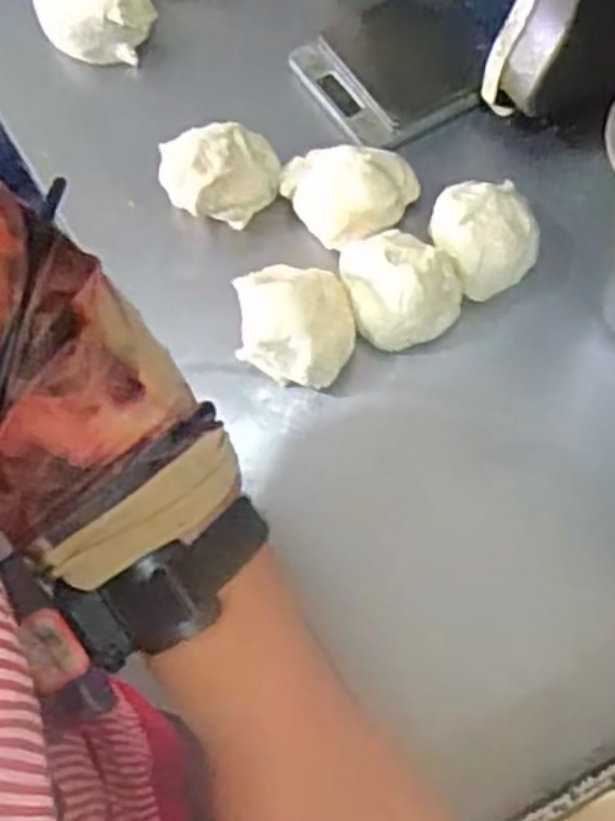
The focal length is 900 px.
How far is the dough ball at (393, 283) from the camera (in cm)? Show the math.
Edge pixels: (383, 231), (421, 344)
Physical size ≈ 7.1 cm
Apparent size = √((421 - 383)² + (344 - 231)²) = 119 px
Depth = focal length · physical size / apparent size = 900 · 7.1 / 119 = 53.7 cm
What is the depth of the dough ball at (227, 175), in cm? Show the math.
Edge pixels: (158, 174), (281, 174)
Physical size ≈ 7.8 cm
Apparent size = 281 - 158 = 123 px
Depth = focal length · physical size / apparent size = 900 · 7.8 / 123 = 57.1 cm
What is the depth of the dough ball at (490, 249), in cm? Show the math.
Edge pixels: (456, 183), (513, 286)
Physical size ≈ 7.3 cm
Apparent size = √((513 - 456)² + (286 - 183)²) = 118 px
Depth = focal length · physical size / apparent size = 900 · 7.3 / 118 = 55.7 cm
